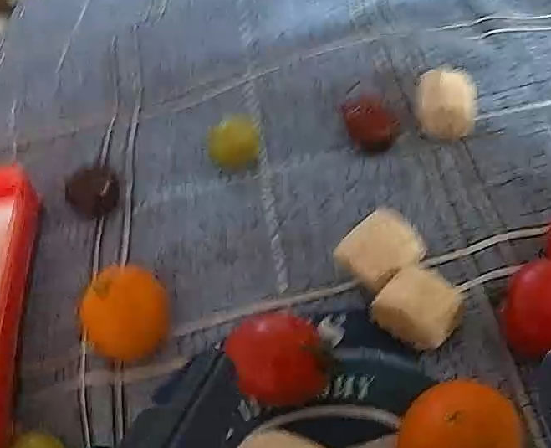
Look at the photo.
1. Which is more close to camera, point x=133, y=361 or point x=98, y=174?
Point x=133, y=361 is nearer.
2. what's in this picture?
some round orange and red fruits, a few pale tan blocks and some smaller round items are spread over a striped blue-grey cloth, with a dark item with lettering at the bottom.
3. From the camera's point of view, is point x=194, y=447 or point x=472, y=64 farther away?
Point x=472, y=64 sits farther back.
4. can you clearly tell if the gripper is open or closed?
no, it's not clear
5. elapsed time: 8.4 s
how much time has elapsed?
8.4 s
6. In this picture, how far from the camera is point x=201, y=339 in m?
Around 0.192 m.
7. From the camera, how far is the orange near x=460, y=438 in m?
About 0.121 m from the camera.
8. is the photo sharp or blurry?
fairly blurry
